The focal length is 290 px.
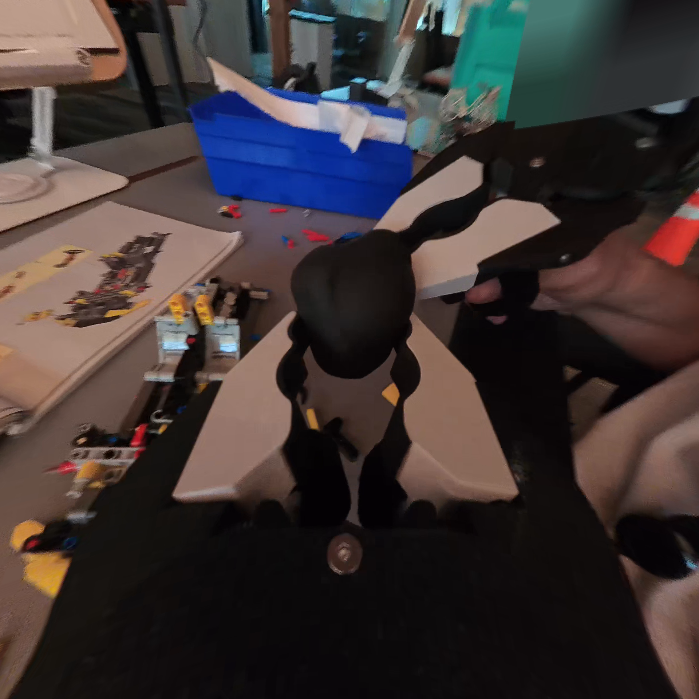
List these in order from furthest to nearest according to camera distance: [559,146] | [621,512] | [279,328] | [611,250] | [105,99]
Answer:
[105,99]
[621,512]
[611,250]
[559,146]
[279,328]

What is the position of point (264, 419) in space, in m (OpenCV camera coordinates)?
(-0.023, 0.019, 0.080)

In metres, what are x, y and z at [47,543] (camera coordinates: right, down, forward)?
(-0.139, 0.090, 0.135)

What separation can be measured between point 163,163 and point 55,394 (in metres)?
0.460

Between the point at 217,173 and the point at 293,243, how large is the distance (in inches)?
6.38

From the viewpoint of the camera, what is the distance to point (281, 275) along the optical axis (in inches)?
12.92

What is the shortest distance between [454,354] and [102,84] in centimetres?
469.9

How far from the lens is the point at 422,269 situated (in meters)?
0.130

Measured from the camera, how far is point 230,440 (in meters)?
0.074

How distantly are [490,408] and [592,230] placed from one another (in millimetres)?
95

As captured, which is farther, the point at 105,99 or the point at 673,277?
the point at 105,99

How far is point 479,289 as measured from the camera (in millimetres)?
141

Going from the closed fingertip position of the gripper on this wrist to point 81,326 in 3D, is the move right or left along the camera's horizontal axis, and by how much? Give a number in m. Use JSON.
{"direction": "left", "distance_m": 0.223}

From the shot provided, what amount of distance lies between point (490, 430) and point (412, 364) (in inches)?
1.29

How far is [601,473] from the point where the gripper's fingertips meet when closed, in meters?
0.209

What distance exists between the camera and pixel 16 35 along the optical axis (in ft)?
0.918

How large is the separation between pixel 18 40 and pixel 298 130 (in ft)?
0.878

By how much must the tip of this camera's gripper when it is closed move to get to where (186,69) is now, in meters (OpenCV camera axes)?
(-2.108, -3.614, 3.650)

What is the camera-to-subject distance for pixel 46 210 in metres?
0.352

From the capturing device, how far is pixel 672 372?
0.260 m

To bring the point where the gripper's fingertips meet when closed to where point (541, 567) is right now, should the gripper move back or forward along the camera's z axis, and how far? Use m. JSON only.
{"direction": "back", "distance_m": 0.101}

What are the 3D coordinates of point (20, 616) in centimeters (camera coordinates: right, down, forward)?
(-15.1, 12.3, 13.5)

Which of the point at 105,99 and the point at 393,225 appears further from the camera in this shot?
the point at 105,99

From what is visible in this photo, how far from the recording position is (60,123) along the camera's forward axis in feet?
7.684

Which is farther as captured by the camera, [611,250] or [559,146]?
[611,250]

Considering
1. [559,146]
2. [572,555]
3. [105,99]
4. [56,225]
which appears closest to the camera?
[572,555]

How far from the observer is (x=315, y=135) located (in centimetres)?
36.0
